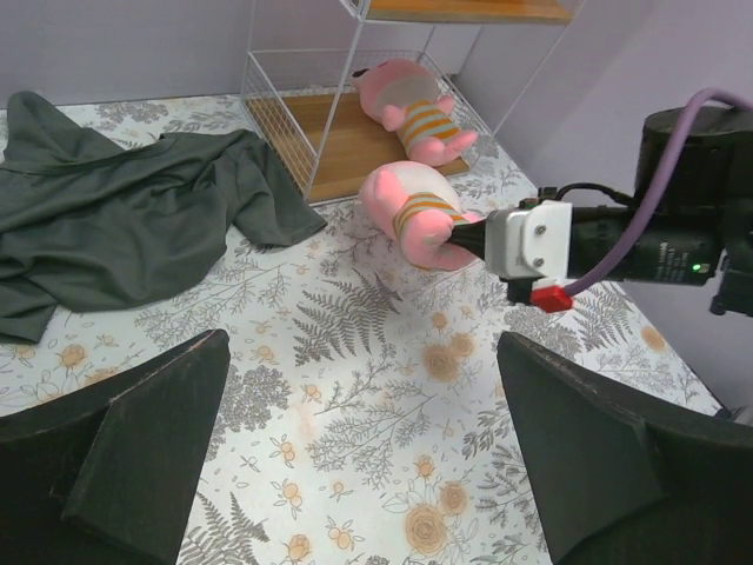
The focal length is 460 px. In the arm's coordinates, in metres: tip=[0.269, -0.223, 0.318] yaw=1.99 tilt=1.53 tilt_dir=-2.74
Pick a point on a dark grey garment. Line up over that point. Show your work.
Dark grey garment: pixel (111, 228)
Going straight down, the gripper lands at: (237, 517)
Error right in the image: about -0.165 m
Error up in the image: about 0.236 m
Image right, in the arm's axes = (cos(yaw), sin(yaw)) = (cos(1.99), sin(1.99)) = (-0.407, 0.913)
Image up, in the arm's axes = (-sin(yaw), cos(yaw)) = (-0.913, -0.407)
Move = error right * image right + error up * image up = -0.165 * (-0.407, 0.913) + 0.236 * (-0.913, -0.407) = (-0.148, -0.247) m
Goal = tip + move = (0.269, -0.223) + (-0.148, -0.247) = (0.121, -0.470) m
Length of the move = sqrt((-0.148)^2 + (-0.247)^2) = 0.288 m
Lined up already (within 0.02 m)? 0.288 >= 0.02, so no
